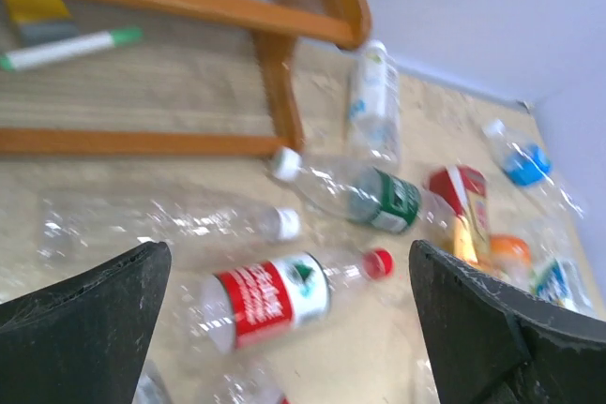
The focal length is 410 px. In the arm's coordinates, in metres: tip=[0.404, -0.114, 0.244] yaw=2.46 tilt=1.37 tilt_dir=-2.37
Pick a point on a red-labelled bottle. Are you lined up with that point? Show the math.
Red-labelled bottle: at (270, 299)
Going straight down, the gripper lands at: (153, 331)
Gap right in the image: about 0.073 m
Gap up in the image: about 0.022 m
Image right, in the arm's axes = (cos(yaw), sin(yaw)) = (cos(2.46), sin(2.46)) = (-0.777, 0.630)
Image up, in the arm's axes = (-sin(yaw), cos(yaw)) = (-0.630, -0.777)
Move = gap right * image right + gap up * image up = 0.073 * (-0.777, 0.630) + 0.022 * (-0.630, -0.777) = (-0.071, 0.029) m
Target = tip + move = (0.404, -0.114) + (-0.071, 0.029) = (0.333, -0.085) m
Distance to move = sqrt((-0.071)^2 + 0.029^2) = 0.077 m
Lined up (within 0.02 m)? 0.077 >= 0.02, so no
